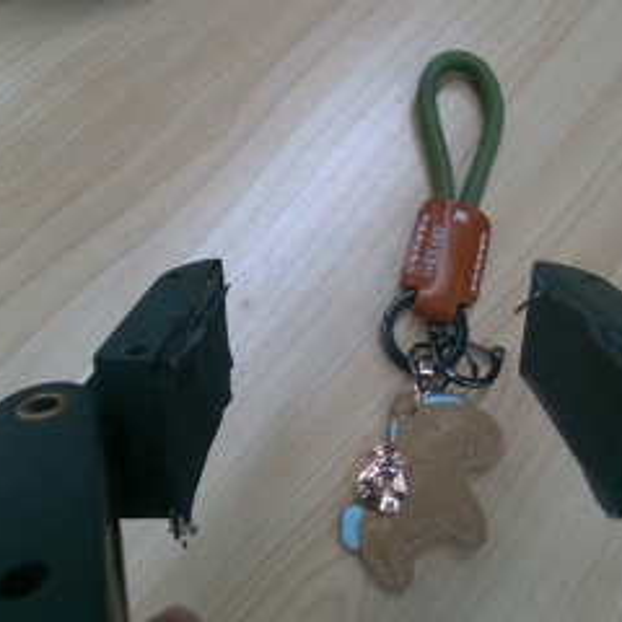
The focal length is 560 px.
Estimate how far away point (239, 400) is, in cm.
17.3
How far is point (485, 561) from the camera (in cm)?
16.8
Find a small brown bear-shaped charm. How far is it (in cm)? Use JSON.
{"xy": [444, 447], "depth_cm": 17.3}
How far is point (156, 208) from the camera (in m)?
0.186
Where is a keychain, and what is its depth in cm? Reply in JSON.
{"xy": [415, 509], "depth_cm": 16.7}
